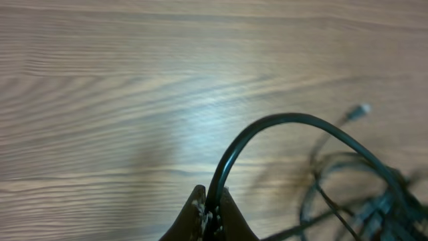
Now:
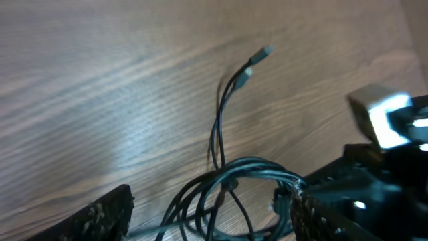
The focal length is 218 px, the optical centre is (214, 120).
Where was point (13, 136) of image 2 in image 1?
[162, 114]
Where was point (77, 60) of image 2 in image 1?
[217, 68]
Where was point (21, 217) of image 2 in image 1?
[150, 175]
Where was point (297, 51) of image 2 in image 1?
[419, 103]
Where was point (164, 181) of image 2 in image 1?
[256, 188]
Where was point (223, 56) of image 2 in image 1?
[335, 90]
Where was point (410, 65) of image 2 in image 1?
out of view
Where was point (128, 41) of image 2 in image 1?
[258, 61]
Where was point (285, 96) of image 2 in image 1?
[394, 146]
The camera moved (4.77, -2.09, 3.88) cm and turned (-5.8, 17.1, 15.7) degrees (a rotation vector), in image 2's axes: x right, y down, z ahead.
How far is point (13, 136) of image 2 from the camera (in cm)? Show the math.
In image 1: (162, 114)
Lens distortion: small
Corrected for the turn = (162, 114) rotated by (5.8, -17.1, -15.7) degrees = (83, 116)
Shift in x = 83 - 13 = 70 px
Pixels from centre = 83 - 214 = -131 px
Depth = (focal length · move right - pixels from centre · move ahead) / shift = (218 · 4.77 - (-131) · 3.88) / 70 = (1039.86 - (-508.28)) / 70 = 1548.14 / 70 = 22.1 cm
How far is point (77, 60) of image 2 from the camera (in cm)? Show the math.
In image 1: (217, 68)
Lens distortion: small
Corrected for the turn = (217, 68) rotated by (5.8, -17.1, -15.7) degrees = (131, 51)
Shift in x = 131 - 77 = 54 px
Pixels from centre = 131 - 214 = -83 px
Depth = (focal length · move right - pixels from centre · move ahead) / shift = (218 · 4.77 - (-83) · 3.88) / 54 = (1039.86 - (-322.04)) / 54 = 1361.9 / 54 = 25.2 cm
